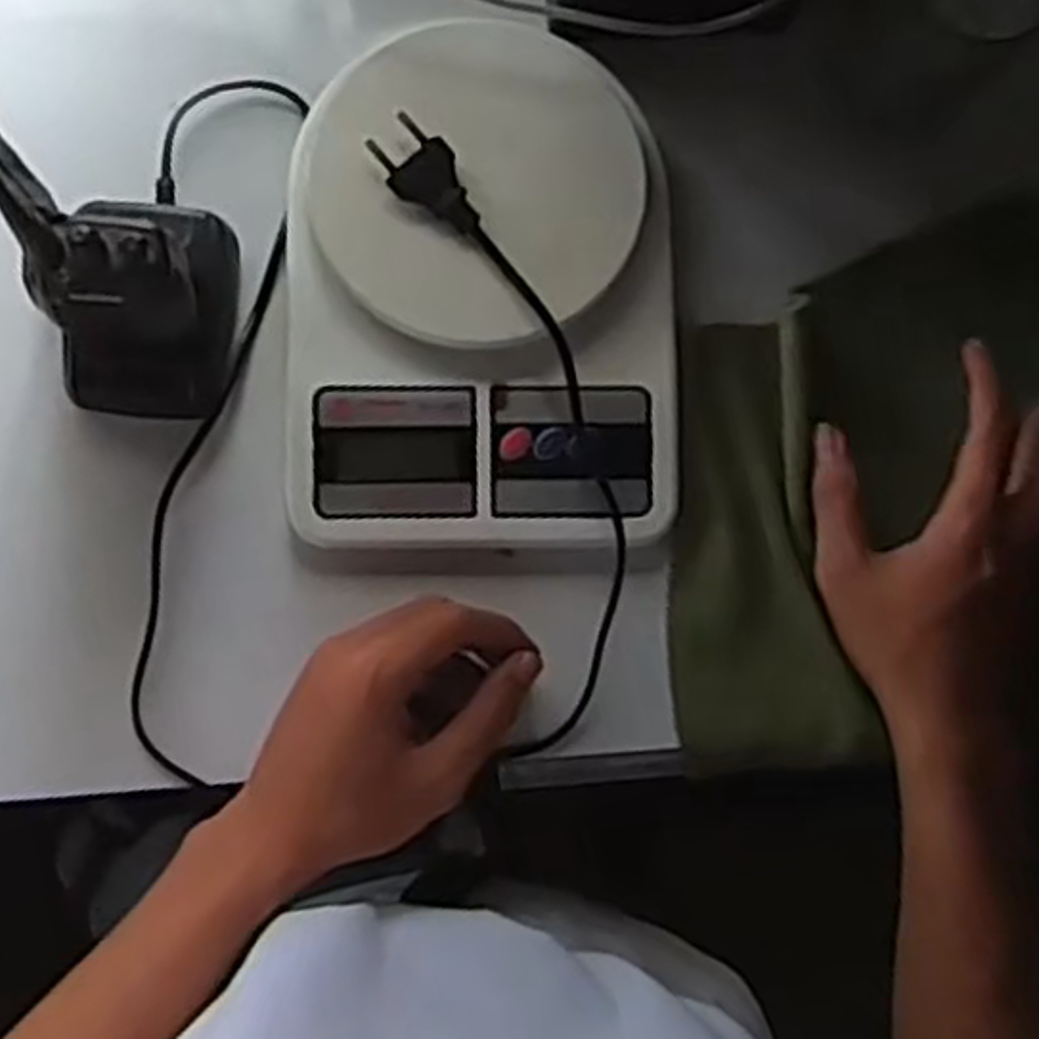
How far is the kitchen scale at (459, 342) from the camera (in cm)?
54.2
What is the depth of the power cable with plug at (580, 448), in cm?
54.7
